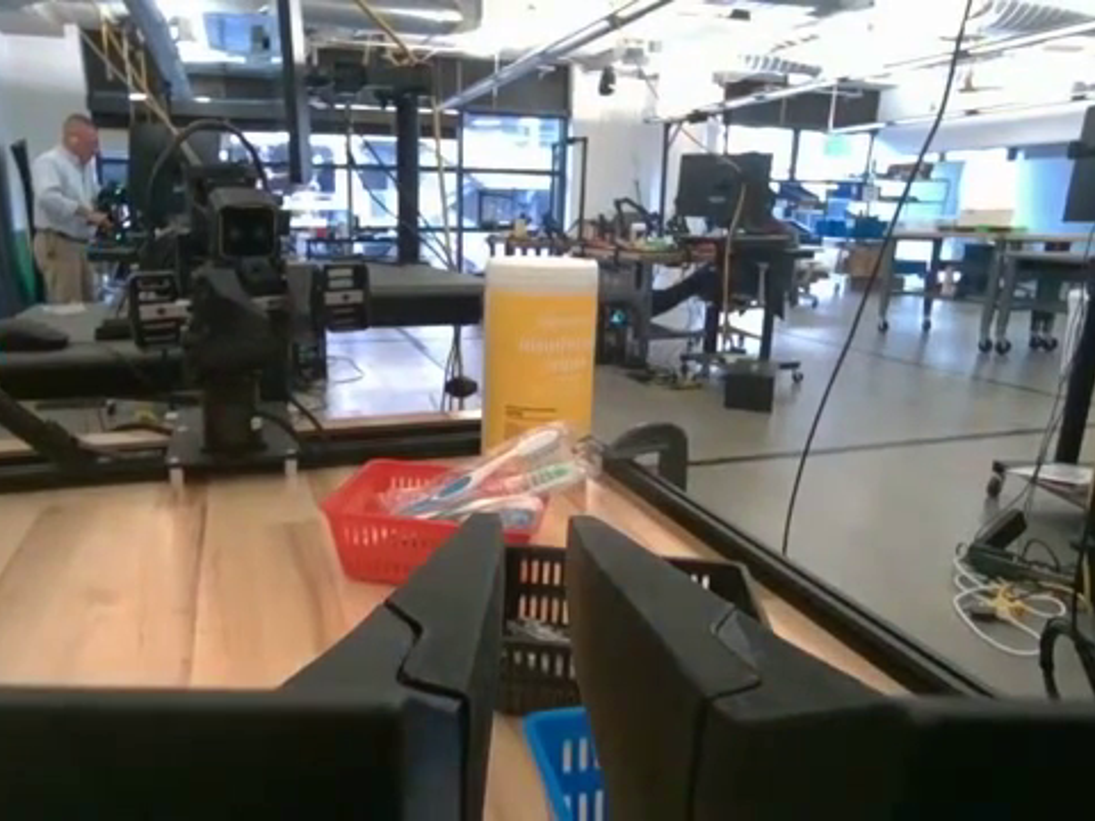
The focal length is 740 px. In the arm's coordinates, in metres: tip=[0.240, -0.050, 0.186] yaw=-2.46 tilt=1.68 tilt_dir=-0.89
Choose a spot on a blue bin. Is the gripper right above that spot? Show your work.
Blue bin: at (560, 737)
Going straight down, the gripper lands: below the image
Gap right in the image ~ 0.027 m
Gap up in the image ~ 0.157 m
Image right, in the arm's axes = (cos(yaw), sin(yaw)) = (cos(-2.46), sin(-2.46)) = (-0.777, -0.630)
Image up, in the arm's axes = (-sin(yaw), cos(yaw)) = (0.630, -0.777)
Move = gap right * image right + gap up * image up = 0.027 * (-0.777, -0.630) + 0.157 * (0.630, -0.777) = (0.078, -0.139) m
Goal = tip + move = (0.240, -0.050) + (0.078, -0.139) = (0.318, -0.189) m
Distance to move = sqrt(0.078**2 + (-0.139)**2) = 0.159 m
Lined up (within 0.02 m)? 0.159 >= 0.02, so no
